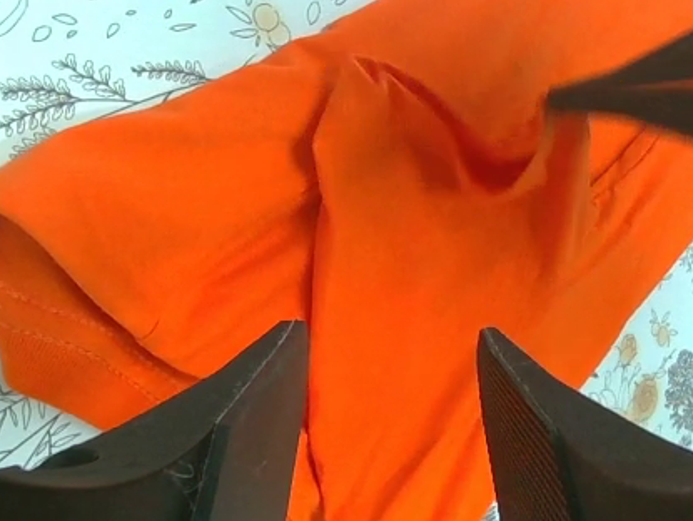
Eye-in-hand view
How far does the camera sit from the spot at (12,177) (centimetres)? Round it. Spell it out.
nineteen centimetres
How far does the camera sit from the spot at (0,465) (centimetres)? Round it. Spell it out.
twenty-one centimetres
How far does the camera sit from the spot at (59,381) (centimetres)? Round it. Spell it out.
twenty-one centimetres
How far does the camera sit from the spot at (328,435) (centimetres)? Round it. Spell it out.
twenty-six centimetres
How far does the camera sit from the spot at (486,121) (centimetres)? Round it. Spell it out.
thirty centimetres
